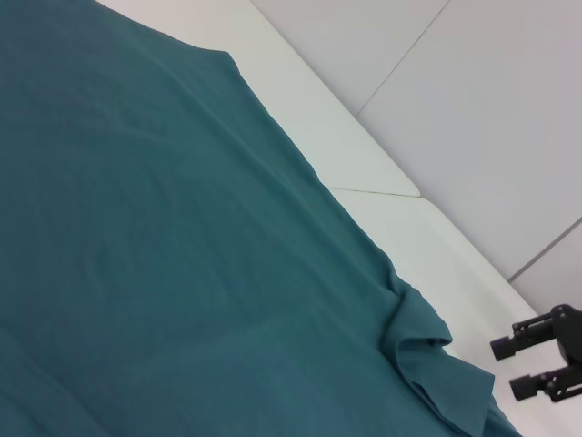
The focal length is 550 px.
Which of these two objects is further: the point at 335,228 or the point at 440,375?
the point at 335,228

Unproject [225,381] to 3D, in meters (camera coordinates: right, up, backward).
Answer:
(-0.036, -0.096, -0.334)

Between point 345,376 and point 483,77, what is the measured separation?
0.588 meters

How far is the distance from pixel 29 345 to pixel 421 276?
1.520 ft

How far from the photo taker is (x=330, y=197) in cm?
61.8

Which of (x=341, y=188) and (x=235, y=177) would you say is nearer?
(x=235, y=177)

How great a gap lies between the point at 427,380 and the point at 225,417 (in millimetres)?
212

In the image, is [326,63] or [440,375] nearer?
[440,375]

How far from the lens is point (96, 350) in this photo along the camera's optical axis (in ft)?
0.968

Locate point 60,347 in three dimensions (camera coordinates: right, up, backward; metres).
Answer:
(-0.114, -0.064, -0.284)

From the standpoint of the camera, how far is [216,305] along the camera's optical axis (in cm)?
38.0

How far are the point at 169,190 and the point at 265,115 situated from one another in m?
0.265

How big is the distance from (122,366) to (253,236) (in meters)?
0.196

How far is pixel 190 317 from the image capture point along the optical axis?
1.167 ft

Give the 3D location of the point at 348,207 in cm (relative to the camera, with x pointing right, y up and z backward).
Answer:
(7.6, 1.7, -65.7)

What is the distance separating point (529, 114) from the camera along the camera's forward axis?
2.588ft

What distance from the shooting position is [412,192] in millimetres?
857

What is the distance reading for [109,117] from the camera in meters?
0.473

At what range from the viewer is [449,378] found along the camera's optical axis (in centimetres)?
47.1

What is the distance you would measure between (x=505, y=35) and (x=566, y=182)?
0.227 metres

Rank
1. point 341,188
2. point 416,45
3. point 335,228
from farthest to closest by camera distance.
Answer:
point 416,45 → point 341,188 → point 335,228

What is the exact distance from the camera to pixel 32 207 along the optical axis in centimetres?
34.3

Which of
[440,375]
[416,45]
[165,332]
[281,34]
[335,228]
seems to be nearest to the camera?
[165,332]
